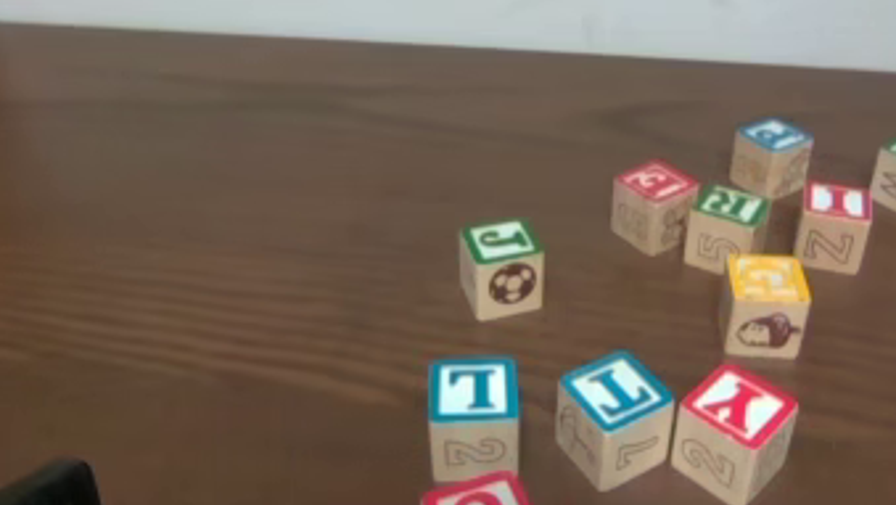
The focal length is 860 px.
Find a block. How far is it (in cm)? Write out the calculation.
Location: (736, 429)
Edges: (698, 484), (766, 383)
Apparent size = √((766 - 698)² + (484 - 383)²) = 122 px
Physical size ≈ 4.2 cm
Depth = focal length × physical size / apparent size = 860 × 4.2 / 122 = 29.6 cm
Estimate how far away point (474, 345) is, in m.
0.36
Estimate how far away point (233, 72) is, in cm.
59.8
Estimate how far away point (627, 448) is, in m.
0.29
